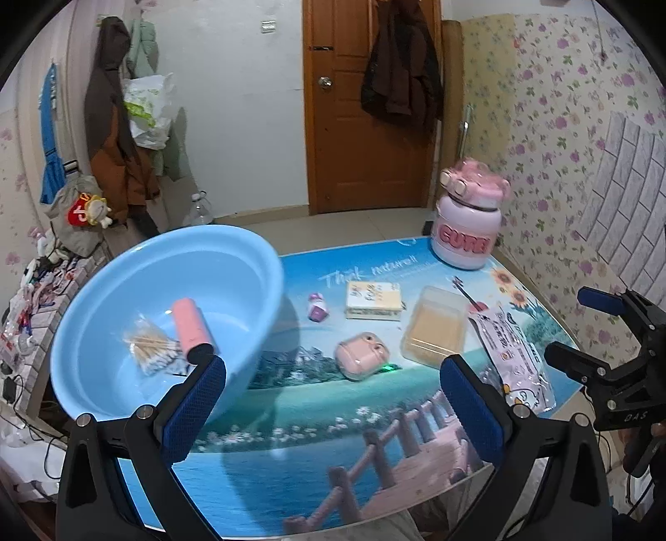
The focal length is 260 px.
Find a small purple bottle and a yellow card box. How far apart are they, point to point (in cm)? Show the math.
Small purple bottle: at (317, 307), depth ≈ 28.2 cm
Yellow card box: at (374, 300), depth ≈ 28.5 cm
Offset across the image ≈ 6.3 cm
Depth offset = 28.5 - 28.2 = 0.3 cm
Distance = √(offset across the image² + depth offset²) = √(6.3² + 0.3²) = 6.3 cm
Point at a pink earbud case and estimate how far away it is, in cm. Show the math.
Pixel: (361, 355)
Edge pixels: (338, 367), (385, 345)
Apparent span = √((385 - 338)² + (367 - 345)²) = 52 px
True span ≈ 4.8 cm
Depth = focal length · true span / apparent span = 260 · 4.8 / 52 = 24.0 cm
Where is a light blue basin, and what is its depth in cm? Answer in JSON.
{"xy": [258, 266], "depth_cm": 23.7}
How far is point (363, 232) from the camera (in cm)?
155.2
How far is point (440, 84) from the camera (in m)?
1.10
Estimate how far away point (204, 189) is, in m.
1.43
